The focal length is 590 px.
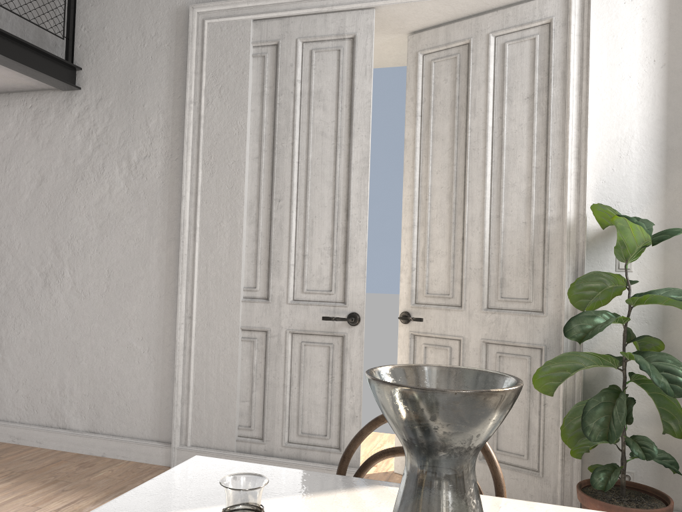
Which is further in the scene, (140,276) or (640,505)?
(140,276)

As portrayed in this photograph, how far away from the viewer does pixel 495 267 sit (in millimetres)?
3381

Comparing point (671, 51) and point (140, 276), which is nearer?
point (671, 51)

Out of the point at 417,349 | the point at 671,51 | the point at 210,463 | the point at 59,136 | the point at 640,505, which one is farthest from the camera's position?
the point at 59,136

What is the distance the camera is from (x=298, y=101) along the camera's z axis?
11.8ft

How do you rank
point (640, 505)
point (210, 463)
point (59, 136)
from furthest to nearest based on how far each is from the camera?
1. point (59, 136)
2. point (640, 505)
3. point (210, 463)

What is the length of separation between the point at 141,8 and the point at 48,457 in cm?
300

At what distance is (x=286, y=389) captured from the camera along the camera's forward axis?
3551 mm

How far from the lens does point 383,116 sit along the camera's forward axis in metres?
42.9

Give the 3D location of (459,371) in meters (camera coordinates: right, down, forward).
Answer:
(0.10, 0.09, 0.49)

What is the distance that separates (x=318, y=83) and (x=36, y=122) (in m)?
2.08

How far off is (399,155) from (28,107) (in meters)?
40.6

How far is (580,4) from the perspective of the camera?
3.12 metres

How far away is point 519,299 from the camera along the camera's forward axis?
3.28 m

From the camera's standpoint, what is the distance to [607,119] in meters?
3.06

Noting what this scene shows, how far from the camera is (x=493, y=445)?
3332 millimetres

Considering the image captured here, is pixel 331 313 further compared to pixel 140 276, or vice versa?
pixel 140 276

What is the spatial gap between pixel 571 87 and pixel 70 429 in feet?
12.3

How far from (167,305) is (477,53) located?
96.9 inches

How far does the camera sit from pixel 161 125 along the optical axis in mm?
3854

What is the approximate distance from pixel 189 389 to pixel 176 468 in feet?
8.01

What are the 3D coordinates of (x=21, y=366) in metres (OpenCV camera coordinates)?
(-2.23, 0.73, 4.12)

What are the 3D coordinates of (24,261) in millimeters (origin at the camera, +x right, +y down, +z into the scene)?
(-2222, 4, 4145)
